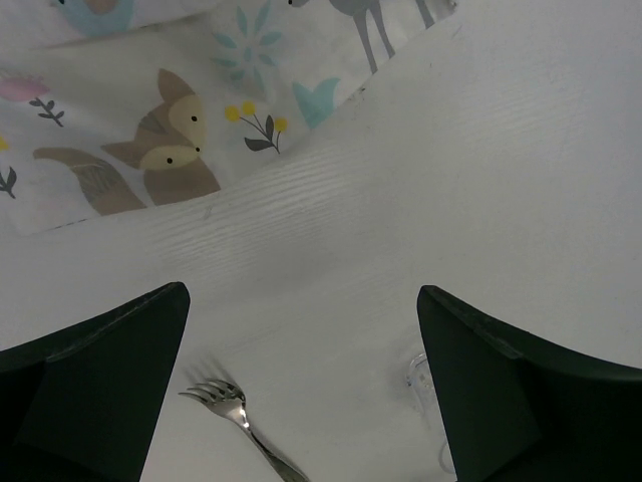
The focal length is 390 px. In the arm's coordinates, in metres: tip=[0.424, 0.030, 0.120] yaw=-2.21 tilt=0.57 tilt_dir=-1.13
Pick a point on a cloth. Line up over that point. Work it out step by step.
Cloth: at (150, 121)
Where the gripper would land: (263, 219)
Offset right in the image ≈ -0.054 m
Offset up in the image ≈ 0.057 m
Image right, in the arm's axes = (cos(yaw), sin(yaw)) = (cos(-2.21), sin(-2.21)) = (-0.597, -0.803)
Image up, in the arm's axes = (-sin(yaw), cos(yaw)) = (0.803, -0.597)
Move = offset right * image right + offset up * image up = -0.054 * (-0.597, -0.803) + 0.057 * (0.803, -0.597) = (0.078, 0.009) m
Goal = tip + move = (0.424, 0.030) + (0.078, 0.009) = (0.502, 0.039) m
Length of the move = sqrt(0.078^2 + 0.009^2) = 0.079 m
Lined up before moving (within 0.02 m)? 0.079 >= 0.02, so no
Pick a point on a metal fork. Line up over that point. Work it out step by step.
Metal fork: at (236, 412)
Where the gripper would land: (263, 219)
Offset right in the image ≈ -0.026 m
Offset up in the image ≈ -0.153 m
Image right, in the arm's axes = (cos(yaw), sin(yaw)) = (cos(-2.21), sin(-2.21)) = (-0.597, -0.803)
Image up, in the arm's axes = (-sin(yaw), cos(yaw)) = (0.803, -0.597)
Move = offset right * image right + offset up * image up = -0.026 * (-0.597, -0.803) + (-0.153) * (0.803, -0.597) = (-0.107, 0.112) m
Goal = tip + move = (0.424, 0.030) + (-0.107, 0.112) = (0.317, 0.142) m
Length of the move = sqrt((-0.107)^2 + 0.112^2) = 0.155 m
Lined up before moving (within 0.02 m)? 0.155 >= 0.02, so no
